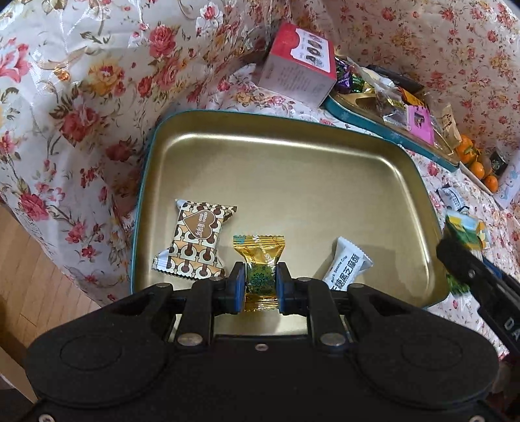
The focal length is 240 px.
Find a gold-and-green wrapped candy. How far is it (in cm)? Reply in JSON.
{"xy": [258, 268], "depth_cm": 14.5}
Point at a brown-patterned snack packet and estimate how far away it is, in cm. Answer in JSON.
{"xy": [194, 240], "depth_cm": 16.6}
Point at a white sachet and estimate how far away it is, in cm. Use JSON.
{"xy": [346, 266], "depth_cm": 18.9}
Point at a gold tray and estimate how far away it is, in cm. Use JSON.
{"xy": [292, 155], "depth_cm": 26.4}
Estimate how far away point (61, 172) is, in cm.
10.4
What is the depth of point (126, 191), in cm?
20.0
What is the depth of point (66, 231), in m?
0.120
